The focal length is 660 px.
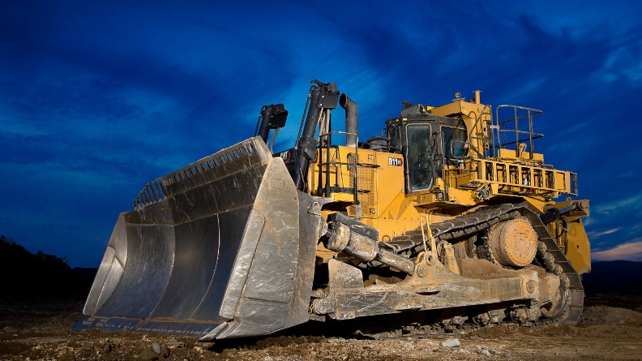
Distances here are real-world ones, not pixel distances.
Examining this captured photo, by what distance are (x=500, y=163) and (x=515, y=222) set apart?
3.18 feet

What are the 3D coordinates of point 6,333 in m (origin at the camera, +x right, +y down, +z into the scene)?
(-4.16, 2.03, 8.67)

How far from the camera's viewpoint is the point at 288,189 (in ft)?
22.9

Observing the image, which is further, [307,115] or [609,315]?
[609,315]

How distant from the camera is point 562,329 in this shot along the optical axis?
10.4 meters

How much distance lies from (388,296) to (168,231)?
3.13 metres

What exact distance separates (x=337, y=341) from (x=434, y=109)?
15.6ft

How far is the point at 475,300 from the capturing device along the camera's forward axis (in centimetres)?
897

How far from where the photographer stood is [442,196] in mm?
9952

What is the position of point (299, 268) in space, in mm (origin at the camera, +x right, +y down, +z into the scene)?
(-224, 919, 6883)

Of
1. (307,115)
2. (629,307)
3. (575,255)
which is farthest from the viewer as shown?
(629,307)

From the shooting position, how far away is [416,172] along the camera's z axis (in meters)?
10.4

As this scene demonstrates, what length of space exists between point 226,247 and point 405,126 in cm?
431

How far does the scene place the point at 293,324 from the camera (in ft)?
21.9

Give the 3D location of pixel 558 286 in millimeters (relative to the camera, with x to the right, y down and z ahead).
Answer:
(3865, 1725, 10851)

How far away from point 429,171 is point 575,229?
12.6ft

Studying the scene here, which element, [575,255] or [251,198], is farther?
[575,255]

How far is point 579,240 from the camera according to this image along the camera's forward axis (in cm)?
1239

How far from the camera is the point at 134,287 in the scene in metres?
8.97

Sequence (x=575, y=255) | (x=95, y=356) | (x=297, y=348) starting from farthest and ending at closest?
(x=575, y=255), (x=297, y=348), (x=95, y=356)

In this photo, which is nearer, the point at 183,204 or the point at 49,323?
the point at 183,204

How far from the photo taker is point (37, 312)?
48.8ft

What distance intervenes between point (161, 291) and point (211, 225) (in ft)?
3.88
